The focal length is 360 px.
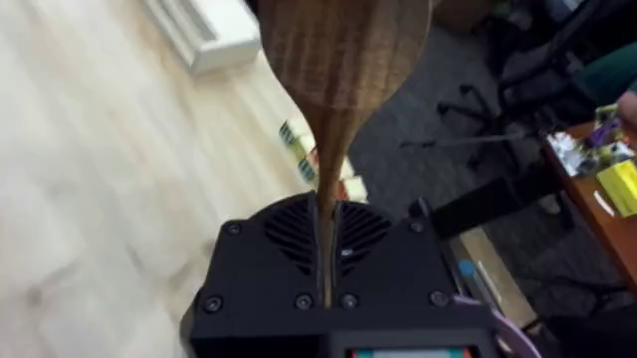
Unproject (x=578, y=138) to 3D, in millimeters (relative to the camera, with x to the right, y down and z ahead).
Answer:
(932, -128, 1324)

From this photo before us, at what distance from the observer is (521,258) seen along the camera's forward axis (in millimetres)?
2155

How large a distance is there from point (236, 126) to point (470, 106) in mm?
2447

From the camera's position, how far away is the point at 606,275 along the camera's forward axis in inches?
99.93

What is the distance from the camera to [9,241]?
0.338 metres

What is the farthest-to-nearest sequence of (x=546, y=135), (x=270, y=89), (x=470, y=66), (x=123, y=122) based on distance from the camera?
1. (x=470, y=66)
2. (x=546, y=135)
3. (x=270, y=89)
4. (x=123, y=122)

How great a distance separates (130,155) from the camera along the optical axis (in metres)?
0.425

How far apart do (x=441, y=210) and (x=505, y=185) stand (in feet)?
1.101

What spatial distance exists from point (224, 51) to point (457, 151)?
2042 mm

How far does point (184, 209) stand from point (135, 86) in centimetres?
17.6

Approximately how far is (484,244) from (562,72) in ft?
3.536

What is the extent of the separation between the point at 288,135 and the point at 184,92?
0.153 metres

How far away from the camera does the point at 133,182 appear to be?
0.414m

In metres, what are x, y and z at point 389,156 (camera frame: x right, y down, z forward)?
(0.361, -0.093, 1.966)

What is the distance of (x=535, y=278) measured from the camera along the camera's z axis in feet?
6.395

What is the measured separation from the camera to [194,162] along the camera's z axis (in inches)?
18.12

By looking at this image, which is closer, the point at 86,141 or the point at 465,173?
the point at 86,141

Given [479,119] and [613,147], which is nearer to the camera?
[613,147]

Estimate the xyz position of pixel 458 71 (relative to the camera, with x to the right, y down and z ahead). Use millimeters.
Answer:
(1033, -785, 2777)

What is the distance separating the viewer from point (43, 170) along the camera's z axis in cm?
37.5

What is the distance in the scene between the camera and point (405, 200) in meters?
1.886

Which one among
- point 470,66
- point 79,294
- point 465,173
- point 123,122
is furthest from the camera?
point 470,66
